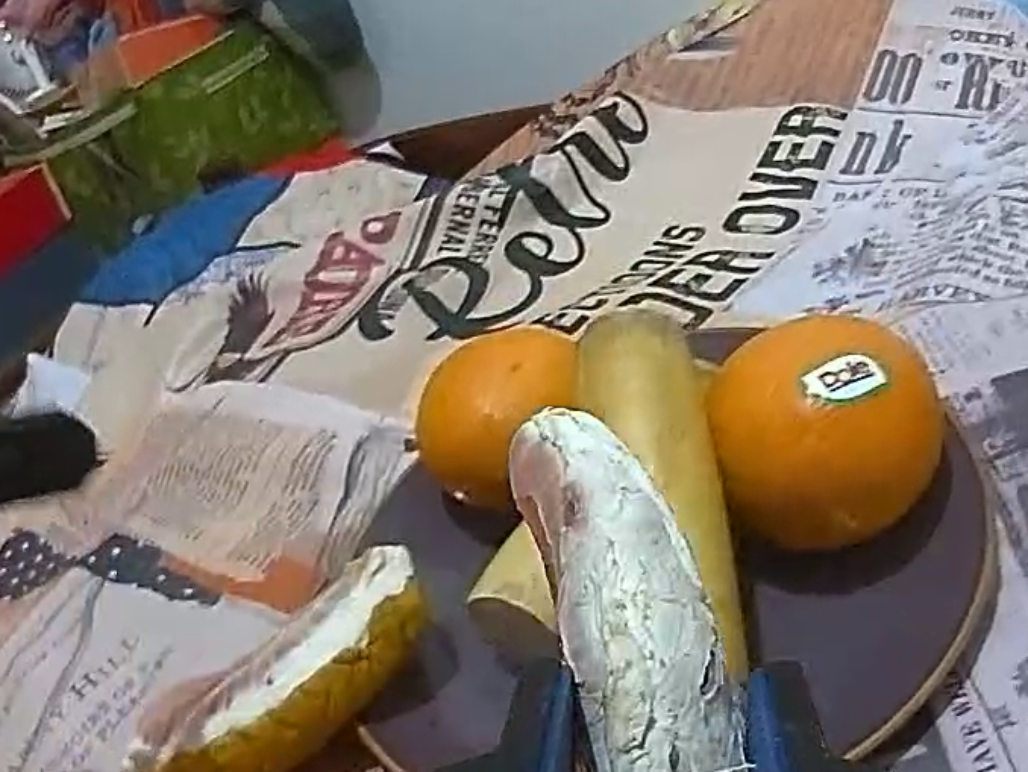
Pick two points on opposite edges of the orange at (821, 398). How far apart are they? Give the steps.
Real size ≈ 6.2 cm
Opposite edges: (803, 317), (854, 543)
Size in pixels = √((854 − 803)² + (543 − 317)²) = 232 px
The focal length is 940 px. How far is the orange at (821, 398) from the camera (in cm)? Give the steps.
Distance from the camera = focal length × real size / size in pixels = 940 × 6.2 / 232 = 25.1 cm
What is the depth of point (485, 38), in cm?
156.9
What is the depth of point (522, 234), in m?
0.521
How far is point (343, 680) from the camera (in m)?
0.228
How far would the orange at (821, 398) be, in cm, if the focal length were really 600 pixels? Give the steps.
Distance from the camera = focal length × real size / size in pixels = 600 × 6.2 / 232 = 16.0 cm
